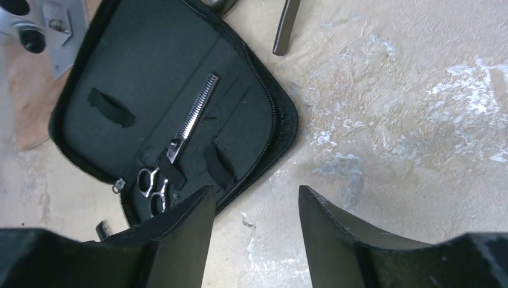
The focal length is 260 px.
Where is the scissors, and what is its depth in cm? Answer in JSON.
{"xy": [148, 174], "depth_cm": 25.8}
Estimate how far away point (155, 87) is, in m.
0.229
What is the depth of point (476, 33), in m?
0.132
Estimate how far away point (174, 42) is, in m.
0.209
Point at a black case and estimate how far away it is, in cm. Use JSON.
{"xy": [159, 42], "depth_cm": 21.0}
